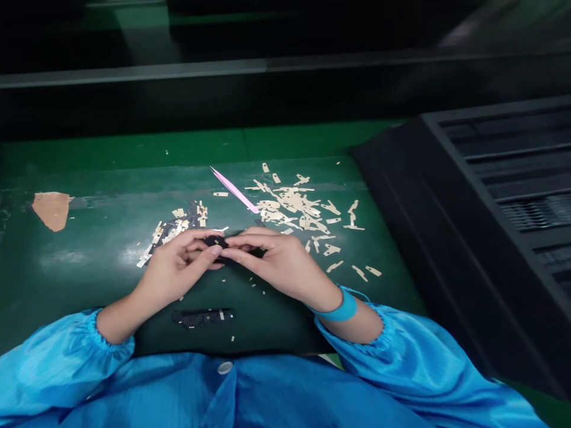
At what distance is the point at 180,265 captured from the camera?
0.656ft

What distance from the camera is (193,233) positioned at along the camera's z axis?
8.50 inches

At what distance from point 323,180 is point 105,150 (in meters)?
0.42

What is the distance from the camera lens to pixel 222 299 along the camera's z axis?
0.878ft

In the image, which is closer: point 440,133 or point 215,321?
point 215,321

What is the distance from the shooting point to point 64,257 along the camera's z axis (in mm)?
186

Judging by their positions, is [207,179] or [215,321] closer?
[215,321]

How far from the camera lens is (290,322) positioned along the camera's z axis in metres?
0.30

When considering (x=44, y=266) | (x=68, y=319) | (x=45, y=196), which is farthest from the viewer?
(x=45, y=196)

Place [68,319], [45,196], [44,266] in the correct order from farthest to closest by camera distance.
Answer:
[45,196] → [44,266] → [68,319]

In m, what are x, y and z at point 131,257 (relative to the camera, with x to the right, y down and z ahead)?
(-0.222, 0.091, 0.228)

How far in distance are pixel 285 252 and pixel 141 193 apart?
0.838 feet

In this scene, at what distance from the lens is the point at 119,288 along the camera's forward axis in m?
0.21

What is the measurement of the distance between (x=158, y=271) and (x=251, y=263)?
0.363 ft

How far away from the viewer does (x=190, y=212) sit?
0.936 ft

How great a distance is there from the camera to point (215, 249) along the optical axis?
23.1 cm

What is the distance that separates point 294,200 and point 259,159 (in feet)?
0.39

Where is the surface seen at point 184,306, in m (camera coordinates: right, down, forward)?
(-0.134, 0.179, 0.242)

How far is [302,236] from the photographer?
348 mm

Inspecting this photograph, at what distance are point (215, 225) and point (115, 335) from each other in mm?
221

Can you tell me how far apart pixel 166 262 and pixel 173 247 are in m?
0.02

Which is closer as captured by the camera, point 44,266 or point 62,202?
point 44,266

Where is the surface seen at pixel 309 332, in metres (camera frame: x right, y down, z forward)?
(0.030, 0.221, 0.303)
